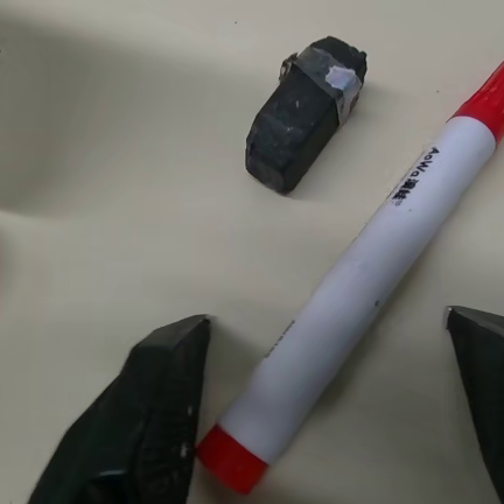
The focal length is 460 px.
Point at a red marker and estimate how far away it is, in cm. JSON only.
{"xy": [370, 265], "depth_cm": 9.5}
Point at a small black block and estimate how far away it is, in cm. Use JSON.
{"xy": [300, 114], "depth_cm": 10.1}
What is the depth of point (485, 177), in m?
0.113
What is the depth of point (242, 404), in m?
0.091
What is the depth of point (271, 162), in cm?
10.1
